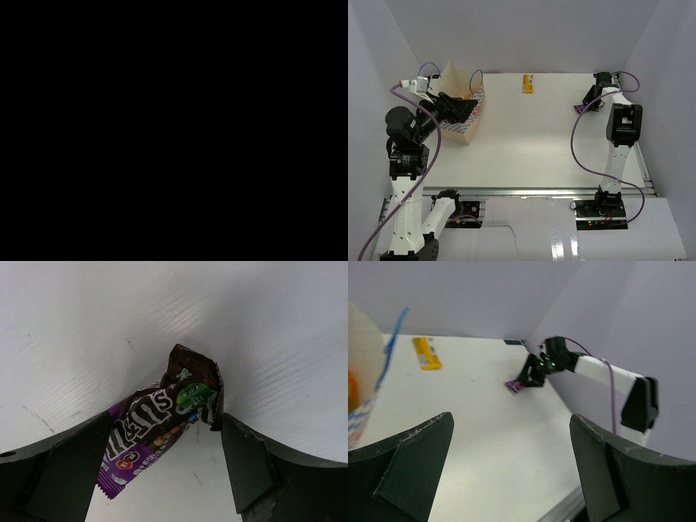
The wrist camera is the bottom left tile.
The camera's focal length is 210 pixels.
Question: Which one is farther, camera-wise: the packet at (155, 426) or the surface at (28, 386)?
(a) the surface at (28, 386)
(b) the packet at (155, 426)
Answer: a

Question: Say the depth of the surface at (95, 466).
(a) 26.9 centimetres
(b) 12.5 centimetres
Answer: b

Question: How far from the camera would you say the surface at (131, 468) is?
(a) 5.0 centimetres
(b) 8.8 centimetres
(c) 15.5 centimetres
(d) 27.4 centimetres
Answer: c

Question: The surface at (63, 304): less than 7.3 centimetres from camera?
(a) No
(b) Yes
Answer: a

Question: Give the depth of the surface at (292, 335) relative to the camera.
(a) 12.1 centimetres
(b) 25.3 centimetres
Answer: a

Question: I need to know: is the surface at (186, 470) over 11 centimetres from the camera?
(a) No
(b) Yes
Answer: b

